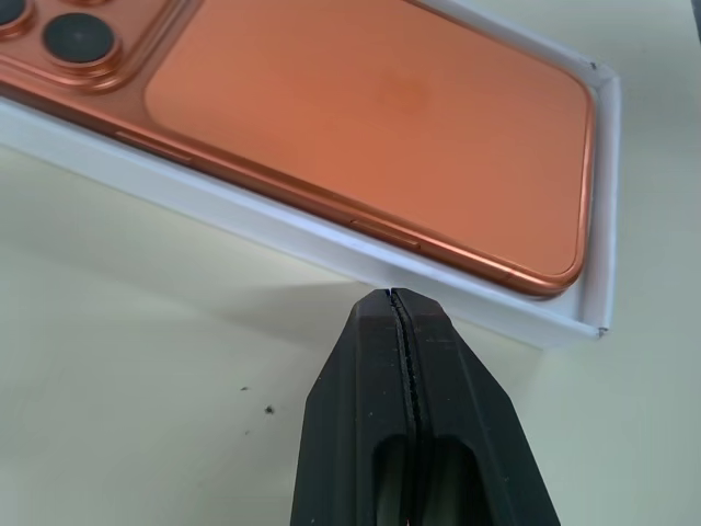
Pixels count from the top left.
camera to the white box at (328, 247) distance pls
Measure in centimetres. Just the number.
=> 9.9
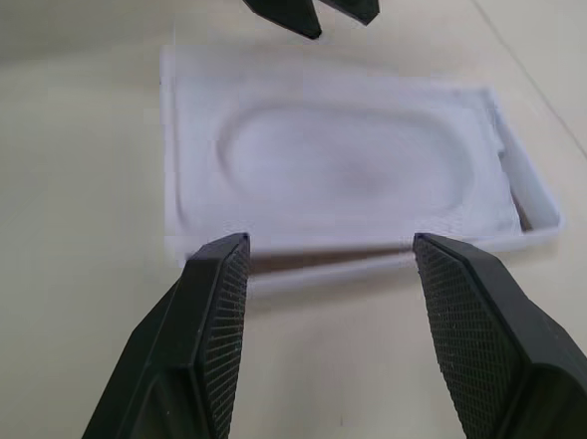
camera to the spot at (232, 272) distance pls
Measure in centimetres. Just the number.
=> 7.9
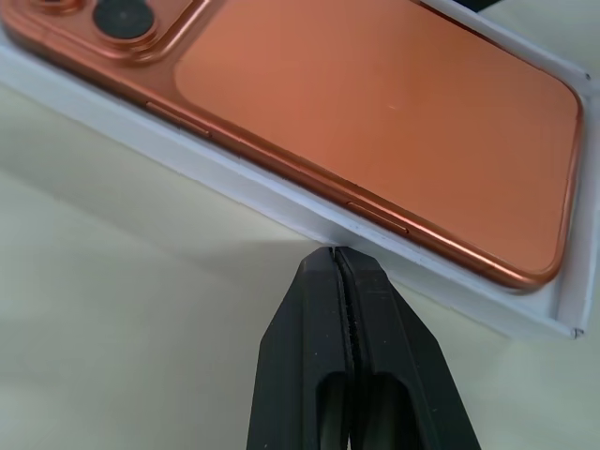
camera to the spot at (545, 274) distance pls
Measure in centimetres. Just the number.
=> 9.1
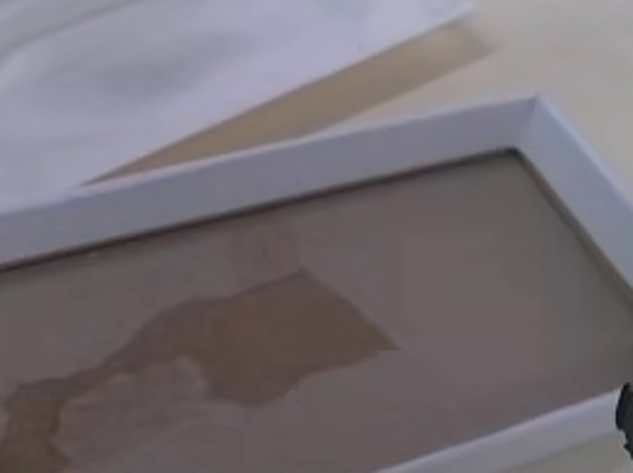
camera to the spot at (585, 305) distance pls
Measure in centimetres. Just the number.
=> 25.7
